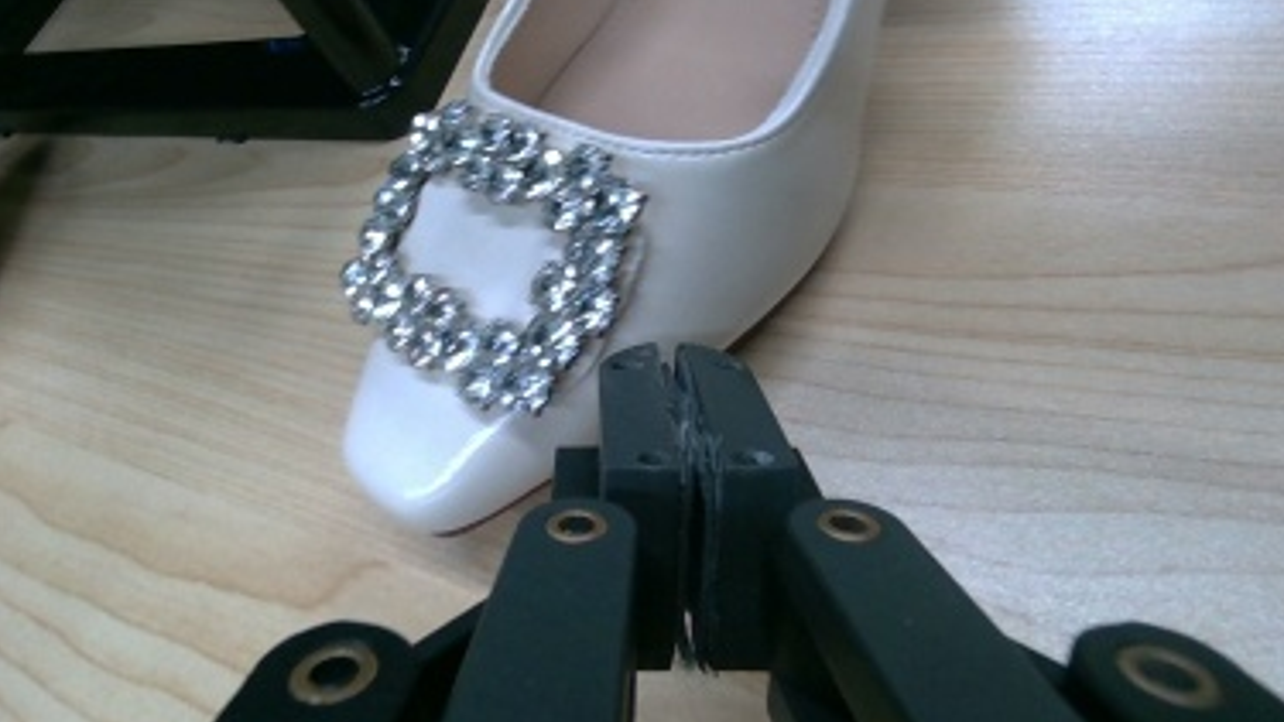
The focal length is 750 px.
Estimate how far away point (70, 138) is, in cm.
26.5
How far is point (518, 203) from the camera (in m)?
0.115
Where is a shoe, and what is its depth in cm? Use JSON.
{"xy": [607, 210], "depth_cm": 10.7}
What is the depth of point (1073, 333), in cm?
12.2
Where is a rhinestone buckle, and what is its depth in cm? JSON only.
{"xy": [505, 361], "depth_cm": 11.1}
